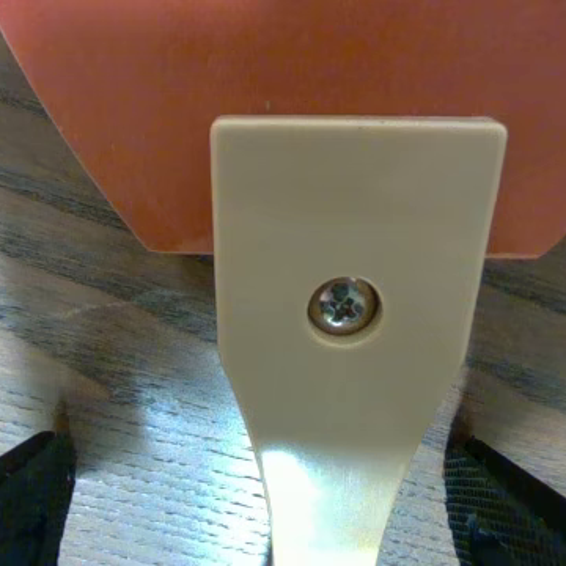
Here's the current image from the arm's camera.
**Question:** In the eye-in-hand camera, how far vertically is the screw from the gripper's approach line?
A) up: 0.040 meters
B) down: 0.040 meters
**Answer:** A)

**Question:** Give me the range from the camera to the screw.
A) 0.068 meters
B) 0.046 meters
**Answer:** A)

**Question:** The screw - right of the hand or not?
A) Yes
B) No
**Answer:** A)

